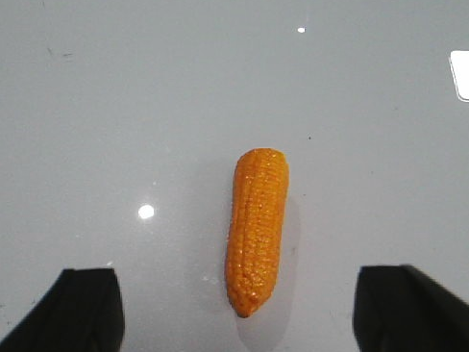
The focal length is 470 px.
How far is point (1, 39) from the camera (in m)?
0.54
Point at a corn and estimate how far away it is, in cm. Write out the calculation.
Pixel: (262, 171)
Edges: (248, 315), (264, 149)
Size in pixels = √((264 − 248)² + (315 − 149)²) = 167 px
Physical size ≈ 12.9 cm
Depth = focal length × physical size ÷ size in pixels = 470 × 12.9 ÷ 167 = 36.3 cm
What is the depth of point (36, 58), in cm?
51.6
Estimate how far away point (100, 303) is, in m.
0.10
